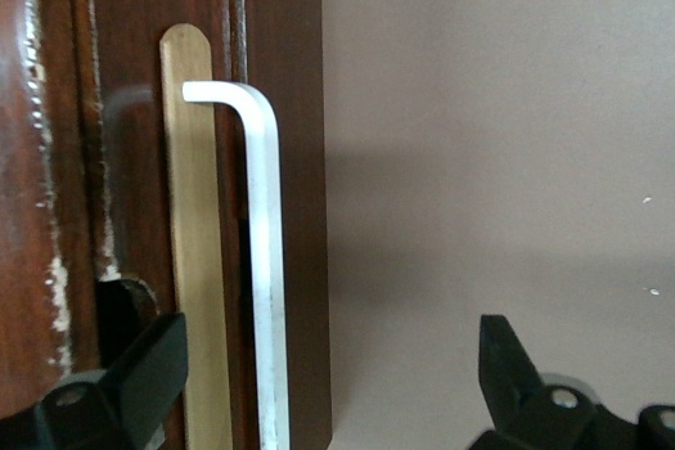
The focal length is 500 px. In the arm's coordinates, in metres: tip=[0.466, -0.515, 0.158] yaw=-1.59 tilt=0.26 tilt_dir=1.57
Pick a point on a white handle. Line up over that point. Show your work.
White handle: pixel (244, 98)
Spot straight below the gripper: (415, 224)
Gap right in the image ≈ -0.034 m
Gap up in the image ≈ 0.080 m
Image right, in the arm's axes = (cos(yaw), sin(yaw)) = (cos(-1.59), sin(-1.59)) = (-0.019, -1.000)
Image up, in the arm's axes = (-sin(yaw), cos(yaw)) = (1.000, -0.019)
Move = gap right × image right + gap up × image up = -0.034 × (-0.019, -1.000) + 0.080 × (1.000, -0.019) = (0.081, 0.032) m
Target = tip + move = (0.466, -0.515) + (0.081, 0.032) = (0.547, -0.483) m
Distance to move = √(0.081² + 0.032²) = 0.087 m
Lined up to begin with (within 0.02 m)? 0.087 ≥ 0.02, so no
